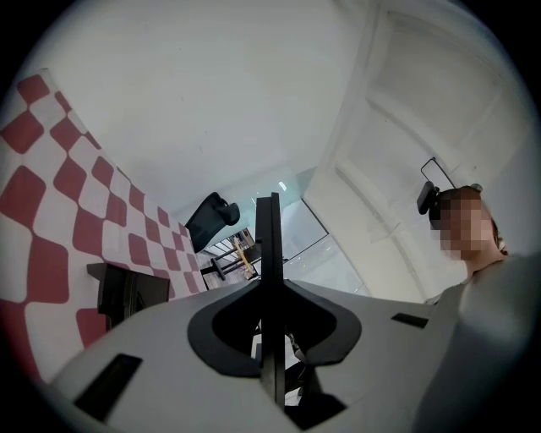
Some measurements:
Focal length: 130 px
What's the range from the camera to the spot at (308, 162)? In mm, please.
1633 mm
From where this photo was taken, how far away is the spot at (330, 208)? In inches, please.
94.9 in
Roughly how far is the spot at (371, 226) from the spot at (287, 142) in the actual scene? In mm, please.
2316 mm
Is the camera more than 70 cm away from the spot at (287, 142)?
Yes
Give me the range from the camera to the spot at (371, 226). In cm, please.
220.3 cm
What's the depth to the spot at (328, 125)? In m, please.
1.211 m
